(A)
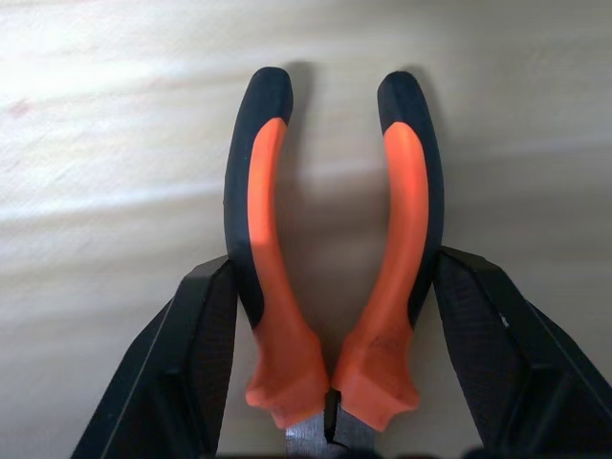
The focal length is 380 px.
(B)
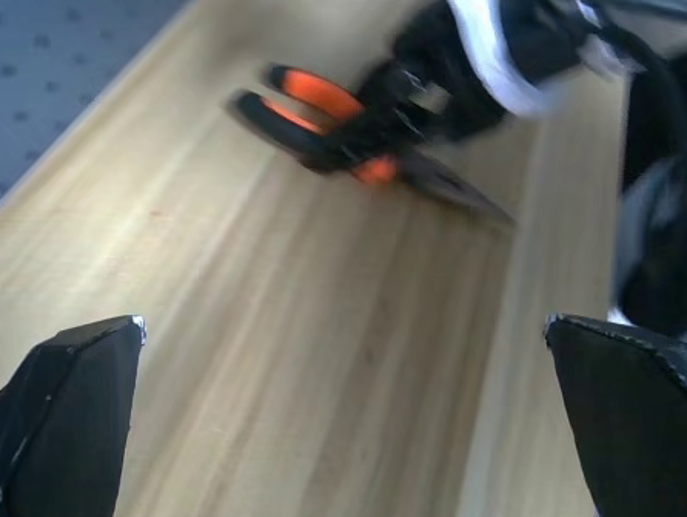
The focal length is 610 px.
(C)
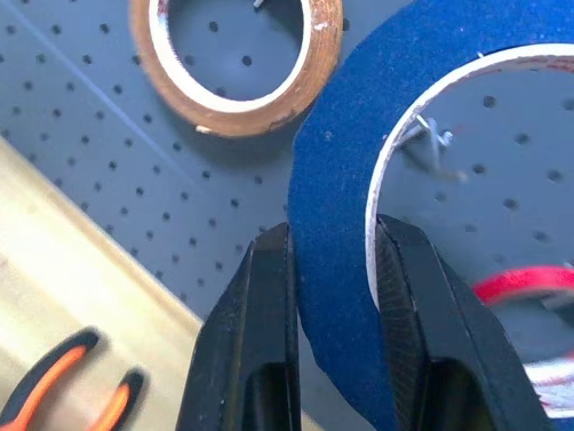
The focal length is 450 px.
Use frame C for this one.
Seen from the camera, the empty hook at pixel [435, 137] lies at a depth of 8 inches.
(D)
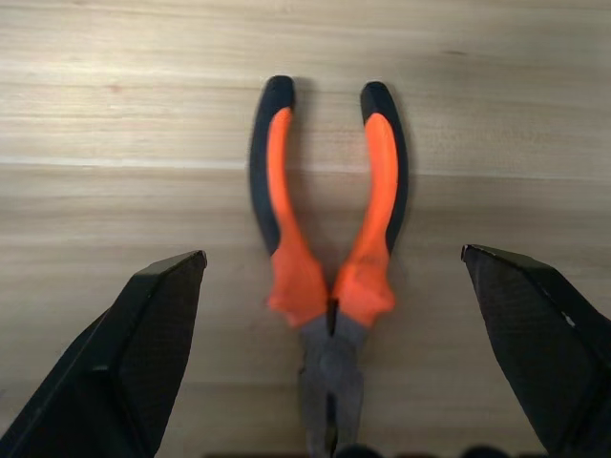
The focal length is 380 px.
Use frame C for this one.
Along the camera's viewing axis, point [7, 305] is 11 inches out.
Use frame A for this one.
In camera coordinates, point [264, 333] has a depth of 4 inches.
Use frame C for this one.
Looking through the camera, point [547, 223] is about 8 inches away.
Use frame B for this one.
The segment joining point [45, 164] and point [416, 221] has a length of 7 inches.
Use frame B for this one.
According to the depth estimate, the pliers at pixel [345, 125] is 12 inches from the camera.
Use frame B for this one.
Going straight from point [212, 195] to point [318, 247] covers 2 inches.
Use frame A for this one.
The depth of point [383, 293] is 4 inches.
